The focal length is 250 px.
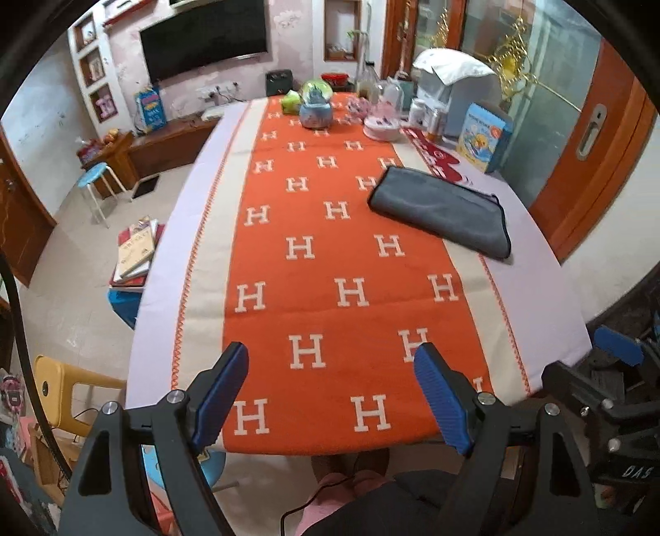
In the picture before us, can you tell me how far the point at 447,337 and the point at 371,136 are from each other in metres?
0.574

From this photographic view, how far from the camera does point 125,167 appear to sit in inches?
63.45

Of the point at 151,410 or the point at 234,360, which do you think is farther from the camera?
the point at 234,360

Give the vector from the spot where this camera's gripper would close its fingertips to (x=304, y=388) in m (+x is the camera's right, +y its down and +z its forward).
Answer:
(-0.030, 0.104, 0.172)

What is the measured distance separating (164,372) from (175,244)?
25.0cm

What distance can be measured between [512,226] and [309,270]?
48.1cm

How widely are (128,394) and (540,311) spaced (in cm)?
73.3

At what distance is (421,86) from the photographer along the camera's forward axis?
68.0 cm

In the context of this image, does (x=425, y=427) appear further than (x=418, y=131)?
No

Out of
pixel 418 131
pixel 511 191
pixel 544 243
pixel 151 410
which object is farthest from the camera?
pixel 418 131

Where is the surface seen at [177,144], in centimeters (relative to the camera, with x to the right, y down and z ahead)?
(-130.9, -117.2, 167.9)

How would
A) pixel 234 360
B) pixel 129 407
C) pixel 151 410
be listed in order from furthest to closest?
pixel 129 407, pixel 234 360, pixel 151 410

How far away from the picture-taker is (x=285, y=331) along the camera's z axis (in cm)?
34.3

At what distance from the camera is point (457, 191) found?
50.5cm

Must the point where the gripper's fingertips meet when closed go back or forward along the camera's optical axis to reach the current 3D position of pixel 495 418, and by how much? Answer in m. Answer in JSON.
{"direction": "back", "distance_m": 0.070}

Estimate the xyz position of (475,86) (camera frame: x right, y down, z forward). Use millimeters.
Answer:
(439, -579, 496)

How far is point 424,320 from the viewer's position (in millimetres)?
353

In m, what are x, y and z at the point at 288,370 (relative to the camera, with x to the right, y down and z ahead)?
(-0.052, 0.119, 0.314)

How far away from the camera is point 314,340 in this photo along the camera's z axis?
0.337 m

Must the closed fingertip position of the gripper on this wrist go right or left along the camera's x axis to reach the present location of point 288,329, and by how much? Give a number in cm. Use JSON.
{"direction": "left", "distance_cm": 5.6}

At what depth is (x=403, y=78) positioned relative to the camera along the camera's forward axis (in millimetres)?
698

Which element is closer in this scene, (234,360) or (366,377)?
(234,360)

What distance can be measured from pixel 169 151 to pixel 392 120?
2.062 meters

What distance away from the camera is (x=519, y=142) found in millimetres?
616

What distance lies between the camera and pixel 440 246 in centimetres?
42.8

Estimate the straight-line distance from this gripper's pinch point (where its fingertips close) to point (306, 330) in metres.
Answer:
0.220

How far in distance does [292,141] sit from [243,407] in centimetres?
64.3
